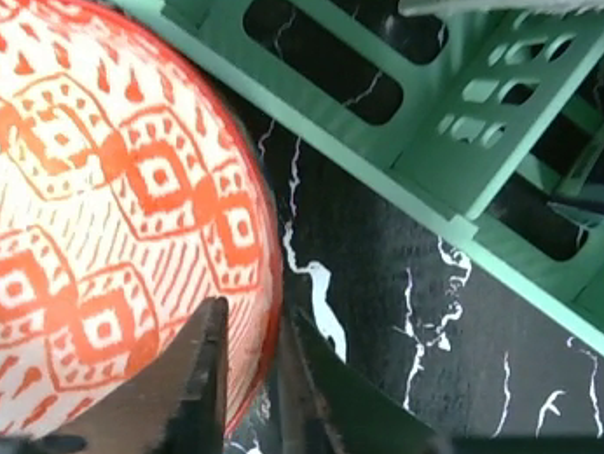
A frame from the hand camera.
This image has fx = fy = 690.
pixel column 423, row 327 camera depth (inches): 10
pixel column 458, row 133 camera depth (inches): 8
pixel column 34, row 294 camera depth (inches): 7
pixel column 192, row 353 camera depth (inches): 4
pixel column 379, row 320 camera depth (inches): 10
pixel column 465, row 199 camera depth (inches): 6
